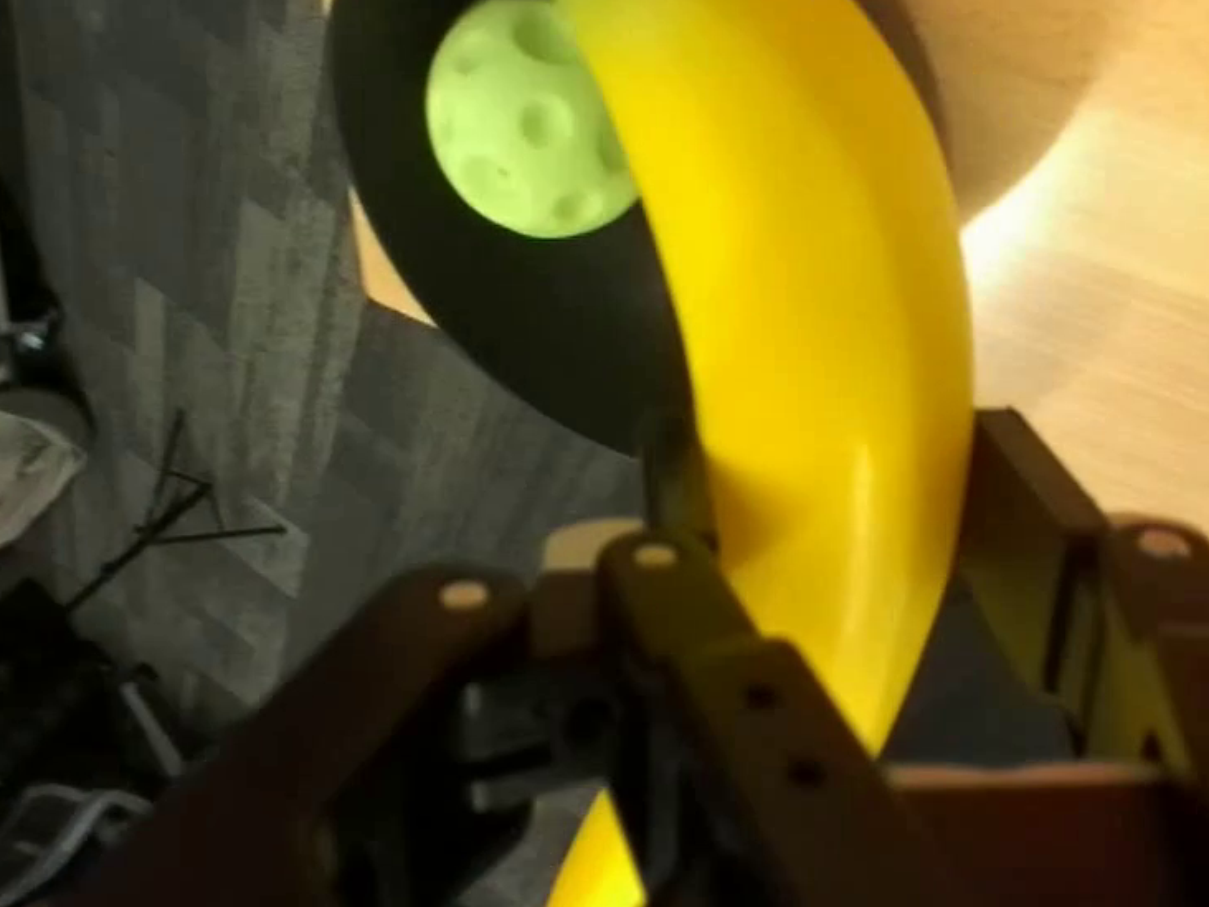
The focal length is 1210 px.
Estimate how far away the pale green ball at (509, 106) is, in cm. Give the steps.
Real size ≈ 6.4 cm
Edge pixels: (470, 7), (563, 238)
Apparent size = sqrt((563 - 470)^2 + (238 - 7)^2) = 249 px
Distance = focal length * real size / apparent size = 1210 * 6.4 / 249 = 31.1 cm
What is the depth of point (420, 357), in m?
1.94
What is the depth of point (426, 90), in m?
0.33
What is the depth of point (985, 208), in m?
0.32
